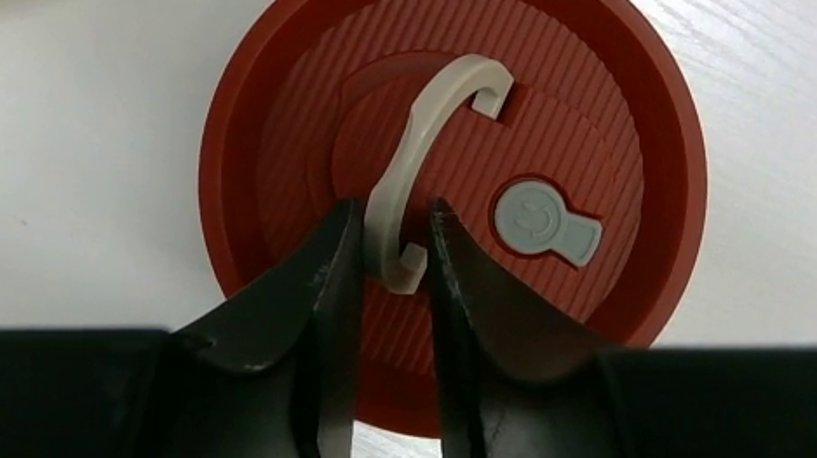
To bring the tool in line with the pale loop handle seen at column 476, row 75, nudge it right.
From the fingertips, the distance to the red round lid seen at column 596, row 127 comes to 5.2 cm.
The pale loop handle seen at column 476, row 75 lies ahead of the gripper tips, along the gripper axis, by 1.9 cm.
